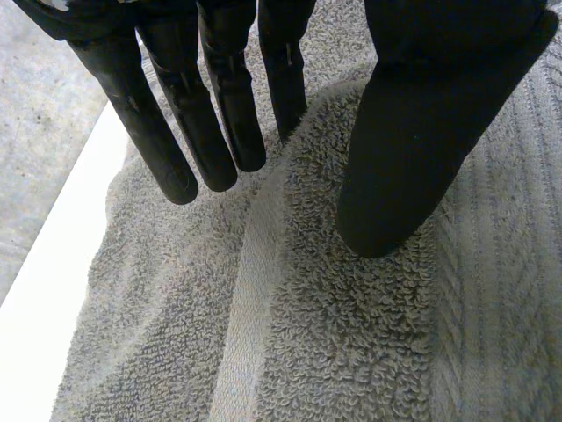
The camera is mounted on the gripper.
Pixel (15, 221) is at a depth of 0.51 meters.
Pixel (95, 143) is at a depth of 0.58 meters.
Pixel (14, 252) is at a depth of 0.50 meters.
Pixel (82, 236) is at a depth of 0.43 meters.
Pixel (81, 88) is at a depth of 0.63 meters.
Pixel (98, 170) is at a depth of 0.51 meters.
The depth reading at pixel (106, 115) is 0.62 meters.
